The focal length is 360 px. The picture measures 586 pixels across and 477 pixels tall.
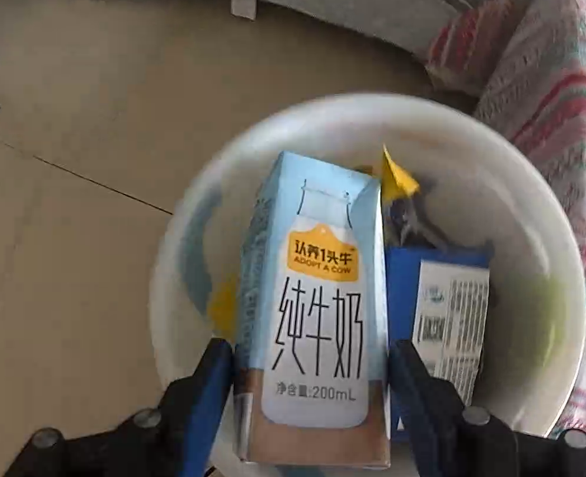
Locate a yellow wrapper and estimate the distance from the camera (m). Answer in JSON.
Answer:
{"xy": [396, 175], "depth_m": 0.152}

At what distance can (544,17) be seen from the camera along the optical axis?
0.705 ft

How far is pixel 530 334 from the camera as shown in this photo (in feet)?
0.44

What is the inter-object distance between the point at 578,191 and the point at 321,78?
0.45 meters

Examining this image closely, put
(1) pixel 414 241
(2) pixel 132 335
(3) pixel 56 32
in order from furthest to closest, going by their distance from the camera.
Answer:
(3) pixel 56 32 > (2) pixel 132 335 > (1) pixel 414 241

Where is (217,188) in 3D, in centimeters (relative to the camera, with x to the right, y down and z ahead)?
(-3.4, -2.3, 16.1)

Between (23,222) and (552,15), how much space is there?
2.375ft

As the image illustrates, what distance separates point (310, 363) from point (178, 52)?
0.60 metres

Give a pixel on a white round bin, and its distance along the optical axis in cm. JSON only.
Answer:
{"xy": [518, 170], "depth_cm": 13.7}

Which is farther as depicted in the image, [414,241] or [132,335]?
[132,335]

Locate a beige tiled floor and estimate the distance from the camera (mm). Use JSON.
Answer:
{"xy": [31, 239], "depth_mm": 464}

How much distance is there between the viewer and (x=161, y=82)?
525mm

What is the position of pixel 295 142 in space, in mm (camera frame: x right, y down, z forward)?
(1, -45, 166)

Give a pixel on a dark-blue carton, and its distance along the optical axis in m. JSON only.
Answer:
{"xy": [443, 311], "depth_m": 0.155}

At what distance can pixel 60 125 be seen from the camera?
1.689 feet

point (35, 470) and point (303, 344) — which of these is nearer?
point (35, 470)

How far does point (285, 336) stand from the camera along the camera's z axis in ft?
0.36

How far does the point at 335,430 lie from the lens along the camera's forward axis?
0.322ft

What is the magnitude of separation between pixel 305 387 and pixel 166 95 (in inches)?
21.12

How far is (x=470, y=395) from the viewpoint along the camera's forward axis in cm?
14.5

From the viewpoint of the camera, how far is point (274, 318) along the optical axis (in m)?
0.11
